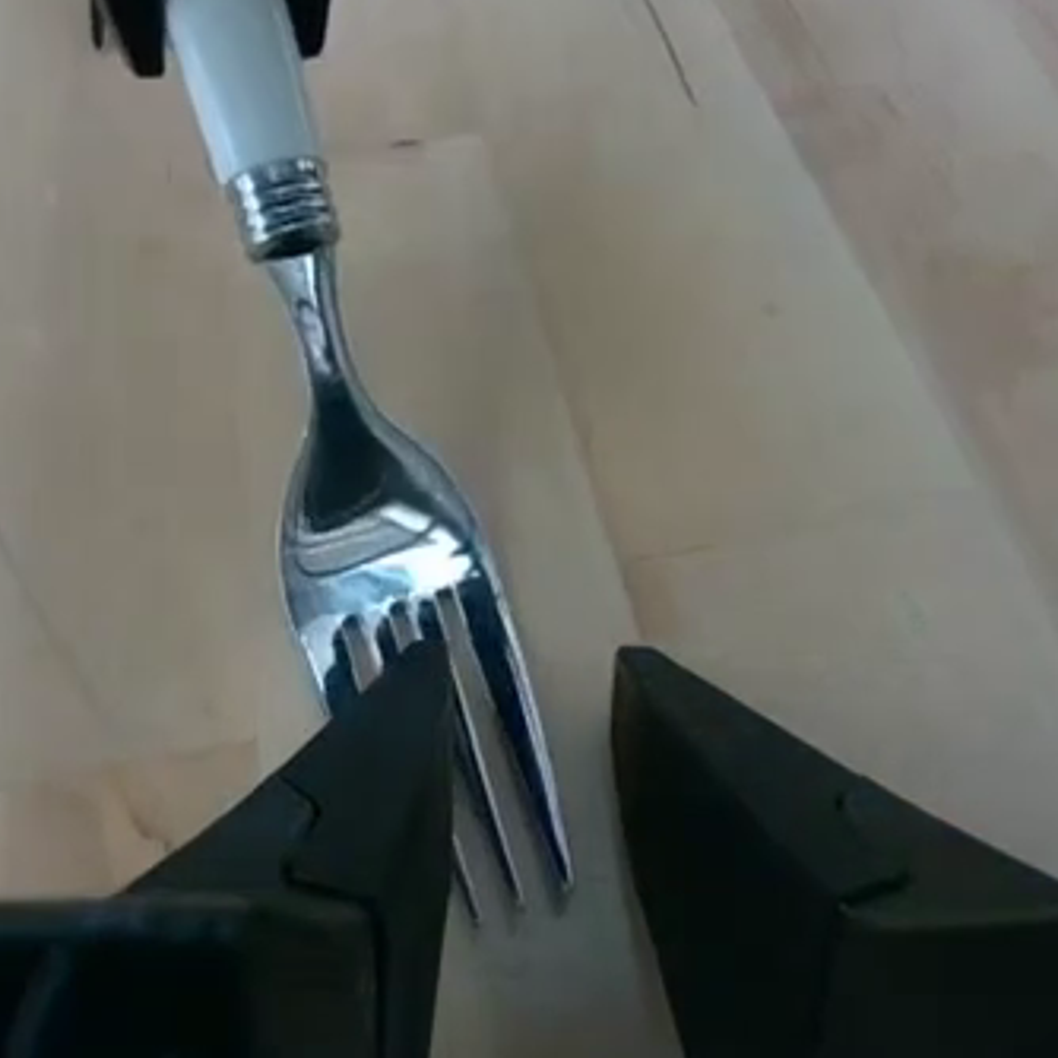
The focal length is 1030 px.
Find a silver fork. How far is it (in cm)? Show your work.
Location: (391, 581)
Edges: (284, 577), (471, 508)
Span in pixels = √((471 − 284)² + (577 − 508)²) = 199 px
True span ≈ 2.2 cm
Depth = focal length × true span / span in pixels = 1030 × 2.2 / 199 = 11.4 cm
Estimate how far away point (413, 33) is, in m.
0.171
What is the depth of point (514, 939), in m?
0.098
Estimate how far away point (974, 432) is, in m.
0.125
